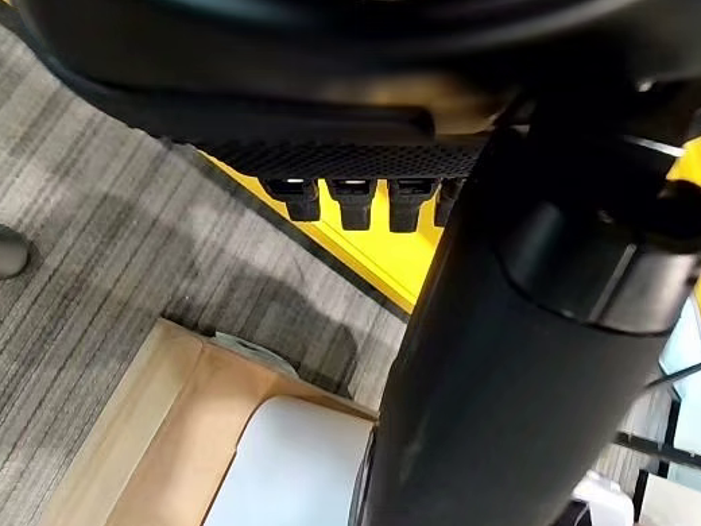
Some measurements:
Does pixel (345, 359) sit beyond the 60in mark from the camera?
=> No.
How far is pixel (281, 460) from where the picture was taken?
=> Approximately 41.4cm.
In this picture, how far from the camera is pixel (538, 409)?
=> Approximately 6.2cm.
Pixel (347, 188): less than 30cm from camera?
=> Yes.
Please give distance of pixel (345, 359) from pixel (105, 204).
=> Approximately 45.2cm.
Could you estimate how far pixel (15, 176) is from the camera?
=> Approximately 49.1cm.
